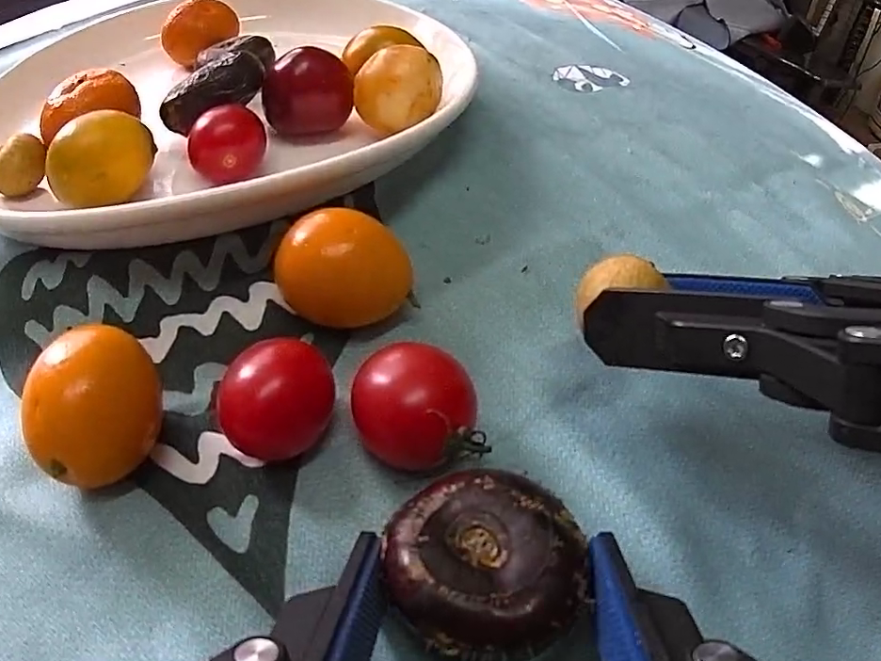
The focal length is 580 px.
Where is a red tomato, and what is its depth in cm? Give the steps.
Pixel: (277, 393)
Edges: (247, 455), (304, 341)
Size in the image = sqrt((304 - 247)^2 + (455 - 341)^2) = 127 px
Physical size ≈ 3.0 cm
Distance from the camera = focal length * physical size / size in the image = 580 * 3.0 / 127 = 13.7 cm
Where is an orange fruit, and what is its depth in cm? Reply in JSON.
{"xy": [94, 406], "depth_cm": 10.8}
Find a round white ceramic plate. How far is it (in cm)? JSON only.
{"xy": [178, 206], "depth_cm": 14.1}
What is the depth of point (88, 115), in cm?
15.1
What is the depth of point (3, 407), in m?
0.128
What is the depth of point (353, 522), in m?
0.130
